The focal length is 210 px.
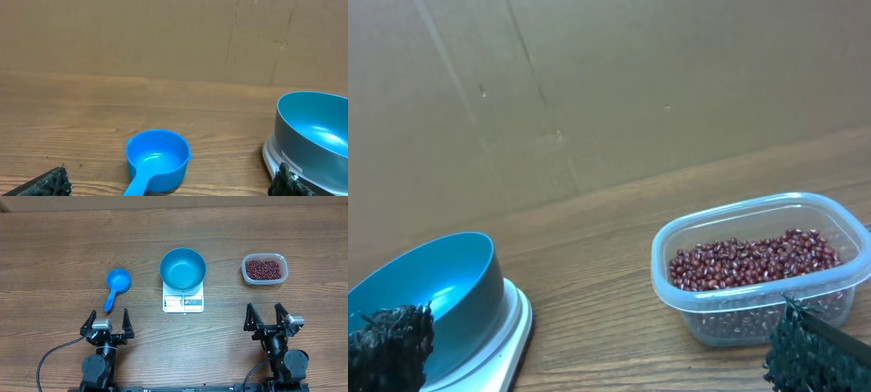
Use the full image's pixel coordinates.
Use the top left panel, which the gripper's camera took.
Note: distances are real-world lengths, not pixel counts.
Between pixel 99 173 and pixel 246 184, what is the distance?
8.43 inches

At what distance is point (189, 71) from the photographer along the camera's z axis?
619mm

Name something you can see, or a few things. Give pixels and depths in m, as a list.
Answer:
- flat cardboard wall [128, 30]: 0.571 m

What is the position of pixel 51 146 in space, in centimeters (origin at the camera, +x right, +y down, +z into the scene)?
(-20.3, 8.1, 35.0)

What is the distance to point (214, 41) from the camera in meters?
0.58

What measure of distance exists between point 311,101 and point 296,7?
31.0cm

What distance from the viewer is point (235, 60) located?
1.981 feet

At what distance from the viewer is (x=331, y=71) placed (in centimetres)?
61.4

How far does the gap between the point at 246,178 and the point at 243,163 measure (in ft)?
0.10

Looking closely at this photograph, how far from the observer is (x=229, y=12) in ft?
1.80

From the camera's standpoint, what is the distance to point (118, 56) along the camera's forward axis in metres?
0.60

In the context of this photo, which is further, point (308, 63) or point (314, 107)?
point (308, 63)

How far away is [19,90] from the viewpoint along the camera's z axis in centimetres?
51.4

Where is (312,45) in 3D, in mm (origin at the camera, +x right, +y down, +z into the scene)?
(379, -142, 582)

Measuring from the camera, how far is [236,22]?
0.56 meters

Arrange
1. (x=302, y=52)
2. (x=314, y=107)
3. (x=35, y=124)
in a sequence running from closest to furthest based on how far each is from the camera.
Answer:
(x=314, y=107) < (x=35, y=124) < (x=302, y=52)

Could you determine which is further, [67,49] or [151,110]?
[67,49]

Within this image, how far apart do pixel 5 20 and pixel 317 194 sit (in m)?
0.74
